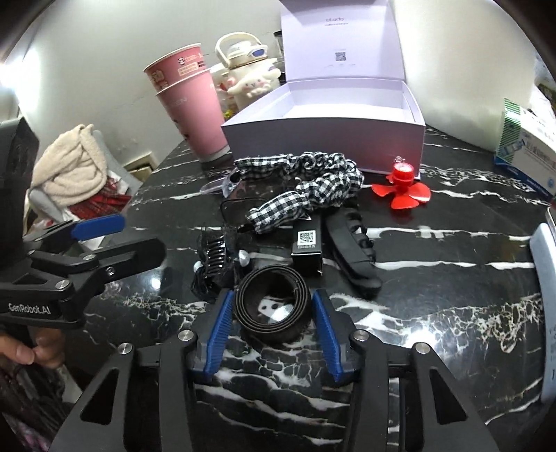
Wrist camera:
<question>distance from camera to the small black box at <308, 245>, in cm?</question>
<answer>The camera is 13 cm from the small black box at <308, 245>.</answer>
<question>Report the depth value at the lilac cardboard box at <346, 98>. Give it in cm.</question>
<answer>Around 31 cm.</answer>
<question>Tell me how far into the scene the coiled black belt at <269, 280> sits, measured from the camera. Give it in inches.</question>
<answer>Estimated at 5 in.</answer>
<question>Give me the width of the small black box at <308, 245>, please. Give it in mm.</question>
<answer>Around 17 mm, I'd say.</answer>
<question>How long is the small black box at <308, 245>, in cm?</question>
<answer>Roughly 4 cm.</answer>
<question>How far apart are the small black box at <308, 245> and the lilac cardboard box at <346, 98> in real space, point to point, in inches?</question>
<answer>~13 in</answer>
